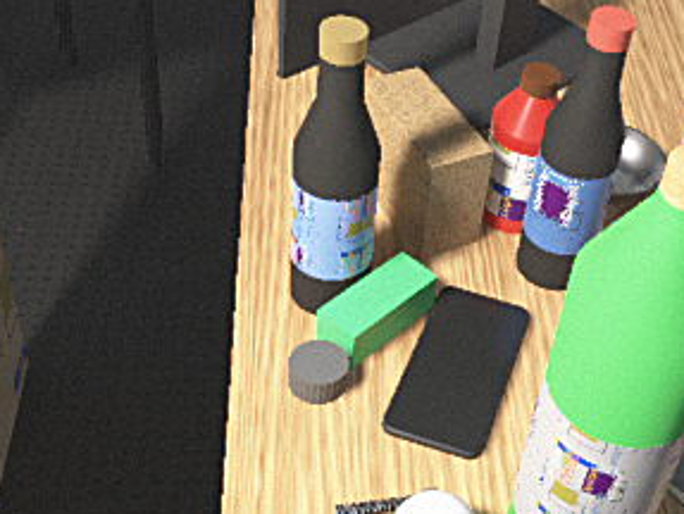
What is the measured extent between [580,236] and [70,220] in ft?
4.113

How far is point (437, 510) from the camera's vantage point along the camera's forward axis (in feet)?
2.132

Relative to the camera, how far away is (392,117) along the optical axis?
0.858m

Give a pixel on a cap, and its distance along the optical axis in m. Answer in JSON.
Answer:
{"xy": [318, 372], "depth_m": 0.768}

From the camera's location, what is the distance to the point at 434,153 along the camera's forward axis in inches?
32.63

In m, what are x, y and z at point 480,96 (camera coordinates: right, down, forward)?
(0.130, -0.151, 1.034)

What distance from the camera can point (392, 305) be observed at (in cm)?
80.0

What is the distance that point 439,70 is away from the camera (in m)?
1.061

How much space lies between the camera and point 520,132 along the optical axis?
0.846 metres

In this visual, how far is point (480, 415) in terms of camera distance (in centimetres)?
76.4

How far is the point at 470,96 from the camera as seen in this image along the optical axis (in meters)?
1.033

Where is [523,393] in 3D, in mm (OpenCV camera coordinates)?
(131, 99, 790)

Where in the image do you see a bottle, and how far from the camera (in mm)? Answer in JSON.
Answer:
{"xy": [518, 146], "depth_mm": 852}
